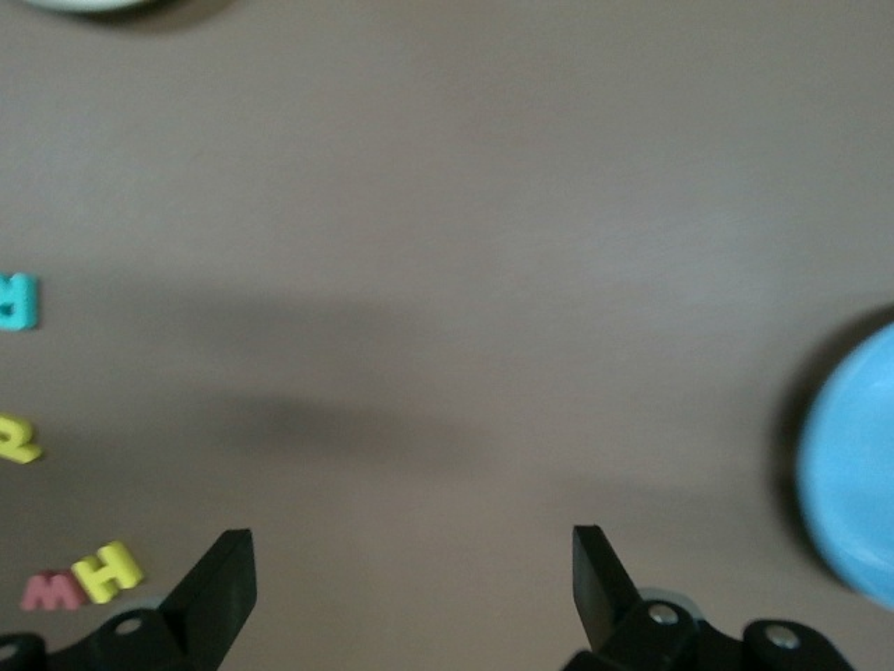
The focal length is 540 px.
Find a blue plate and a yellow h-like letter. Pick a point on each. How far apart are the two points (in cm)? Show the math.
Blue plate: at (845, 457), depth: about 33.3 cm
Yellow h-like letter: at (109, 576), depth: about 34.9 cm
Offset in the image plane: about 47.5 cm
Depth offset = 34.9 - 33.3 = 1.6 cm
Total distance = sqrt(offset in the image plane^2 + depth offset^2) = sqrt(47.5^2 + 1.6^2) = 47.5 cm
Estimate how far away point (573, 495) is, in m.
0.346
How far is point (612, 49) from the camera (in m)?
0.323
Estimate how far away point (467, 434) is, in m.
0.344
